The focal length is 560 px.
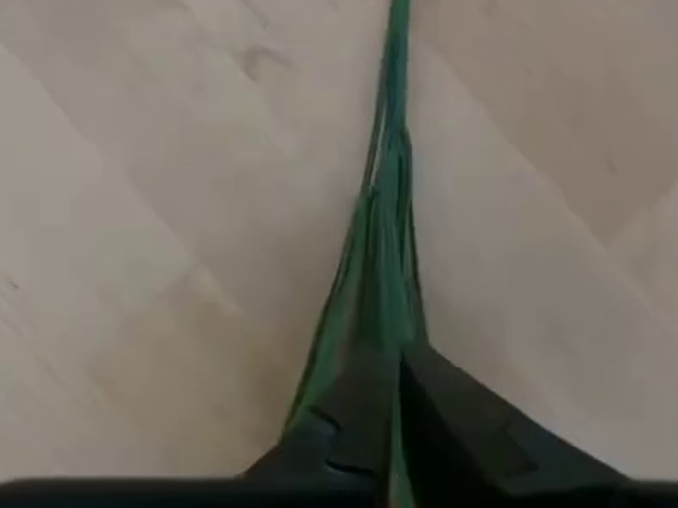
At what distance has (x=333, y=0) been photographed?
16.7 cm

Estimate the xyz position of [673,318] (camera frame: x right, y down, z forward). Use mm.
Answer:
(103, 20, 168)

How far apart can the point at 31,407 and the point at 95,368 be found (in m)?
0.022

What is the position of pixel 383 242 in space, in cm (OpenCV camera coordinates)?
(1.3, -0.3, 16.2)

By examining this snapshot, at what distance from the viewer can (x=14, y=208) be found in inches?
6.47

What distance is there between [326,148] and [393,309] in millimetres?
52

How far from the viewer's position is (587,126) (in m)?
0.168

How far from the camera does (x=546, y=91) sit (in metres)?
0.168

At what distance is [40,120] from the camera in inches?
6.49

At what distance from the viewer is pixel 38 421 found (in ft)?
0.538

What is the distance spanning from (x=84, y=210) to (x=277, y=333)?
68 mm

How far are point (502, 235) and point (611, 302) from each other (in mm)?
40

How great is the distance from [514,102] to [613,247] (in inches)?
2.12

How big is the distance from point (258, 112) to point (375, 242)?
2.05 inches

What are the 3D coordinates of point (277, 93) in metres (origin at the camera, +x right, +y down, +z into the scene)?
(-0.018, -0.048, 0.166)

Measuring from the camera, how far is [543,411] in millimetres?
167

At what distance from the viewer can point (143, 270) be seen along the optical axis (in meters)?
0.165

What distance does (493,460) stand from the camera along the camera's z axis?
61mm
